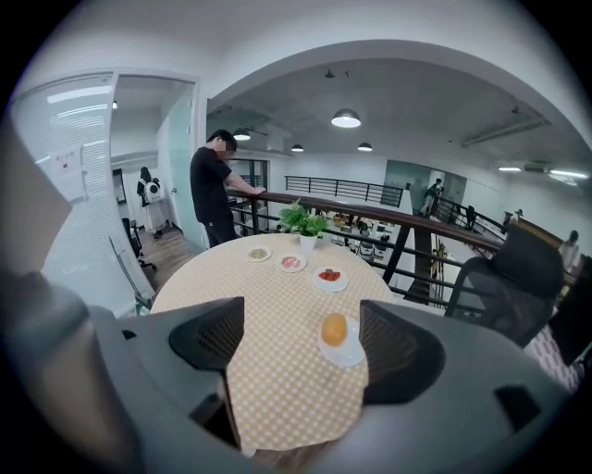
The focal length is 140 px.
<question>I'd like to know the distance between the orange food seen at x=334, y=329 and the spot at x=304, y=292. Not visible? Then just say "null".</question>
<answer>about 8.1 inches</answer>
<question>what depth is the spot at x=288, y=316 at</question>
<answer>about 16.4 inches</answer>
